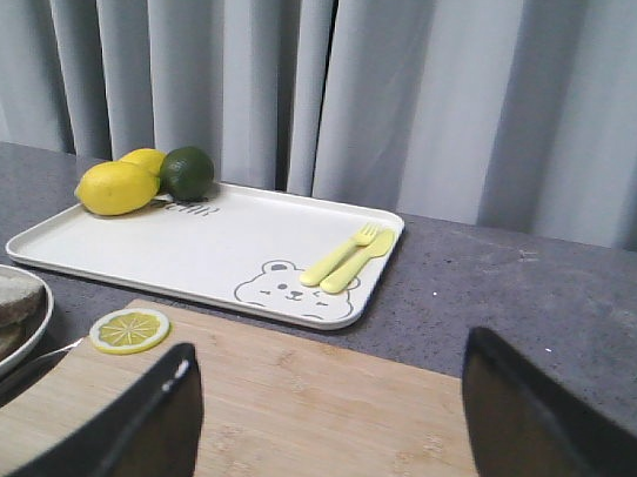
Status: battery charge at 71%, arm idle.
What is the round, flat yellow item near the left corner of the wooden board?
A lemon slice
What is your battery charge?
71%
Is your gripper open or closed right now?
Your gripper is open, with its two fingers spread apart.
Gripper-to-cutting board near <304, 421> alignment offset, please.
left: 18 mm, then down: 187 mm
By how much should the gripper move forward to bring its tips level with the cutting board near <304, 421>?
213 mm
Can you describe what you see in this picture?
A wooden board with a lemon slice lies in front of a white tray holding yellow utensils and yellow and dark green fruit or vegetables, on a dark surface with grey curtains behind.
